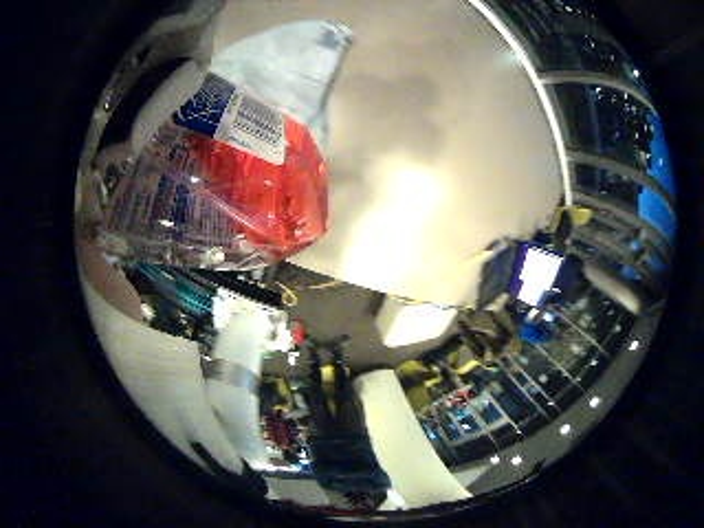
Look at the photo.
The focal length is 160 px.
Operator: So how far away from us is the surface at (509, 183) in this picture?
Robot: Close to 47.0 cm.
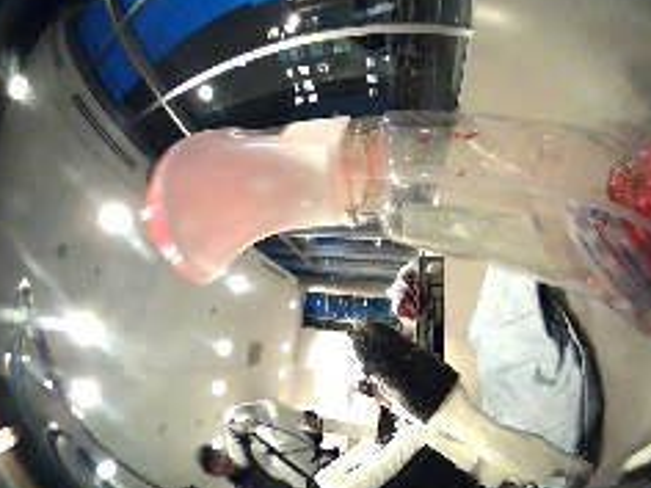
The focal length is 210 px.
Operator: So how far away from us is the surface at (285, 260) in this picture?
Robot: Close to 653.9 cm.
